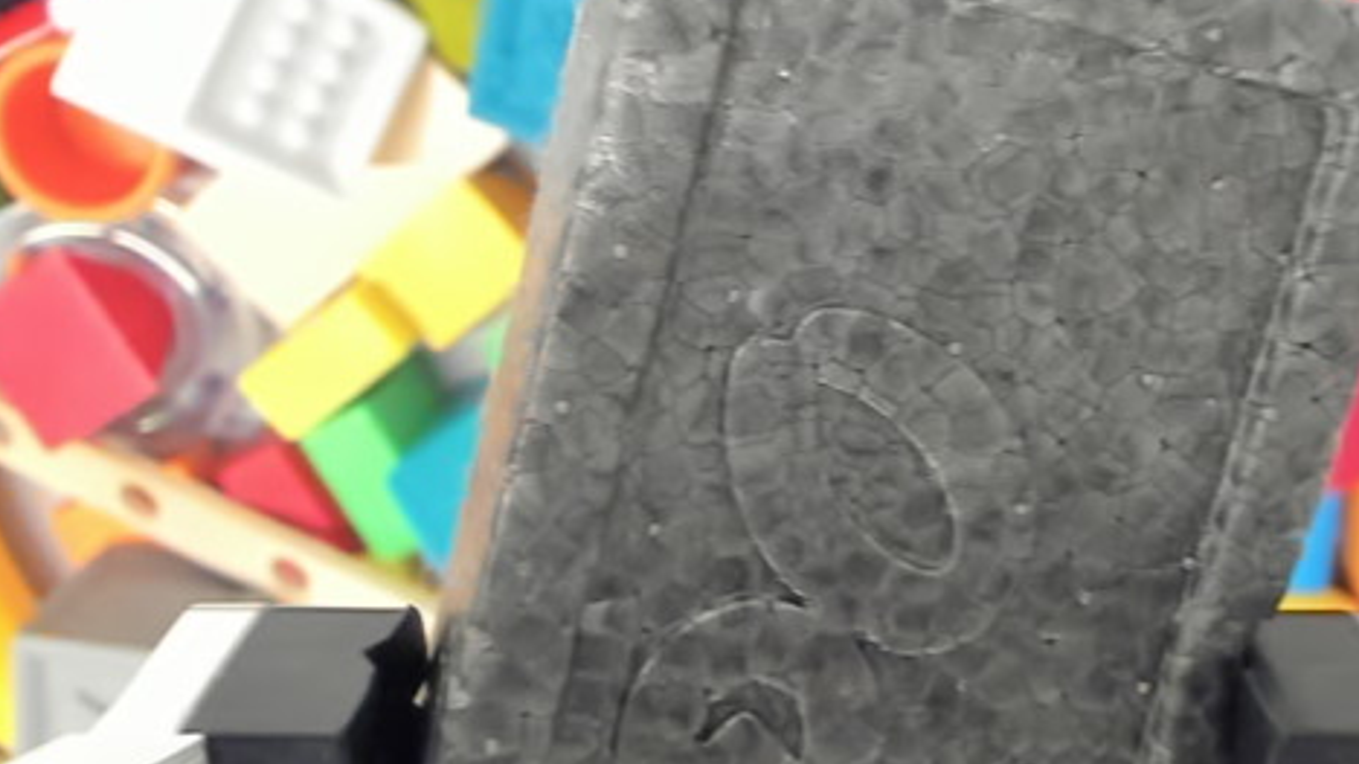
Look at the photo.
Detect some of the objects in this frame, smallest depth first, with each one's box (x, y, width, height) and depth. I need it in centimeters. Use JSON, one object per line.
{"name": "blue foam block", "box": [392, 398, 90, 174], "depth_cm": 41.2}
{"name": "red cube", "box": [218, 436, 142, 116], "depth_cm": 42.9}
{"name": "blue foam block", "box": [1289, 491, 55, 102], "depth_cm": 43.5}

